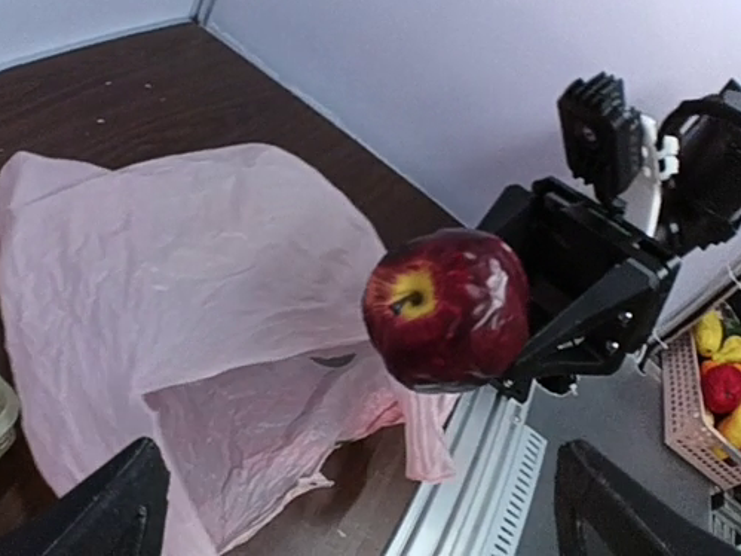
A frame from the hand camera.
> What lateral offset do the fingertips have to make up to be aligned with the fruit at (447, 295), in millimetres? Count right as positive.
+32
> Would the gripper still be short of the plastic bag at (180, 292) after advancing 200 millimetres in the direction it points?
no
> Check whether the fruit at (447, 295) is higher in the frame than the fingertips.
yes
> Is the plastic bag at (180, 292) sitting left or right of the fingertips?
left
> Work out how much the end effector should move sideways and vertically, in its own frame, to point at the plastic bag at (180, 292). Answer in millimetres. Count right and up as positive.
-91, -48
